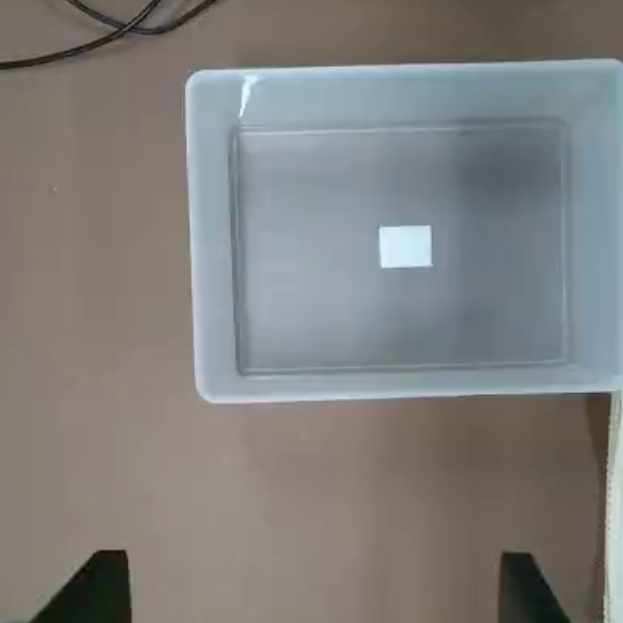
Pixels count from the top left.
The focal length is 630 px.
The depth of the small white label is 56 centimeters.
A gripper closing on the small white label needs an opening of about 4 centimeters.
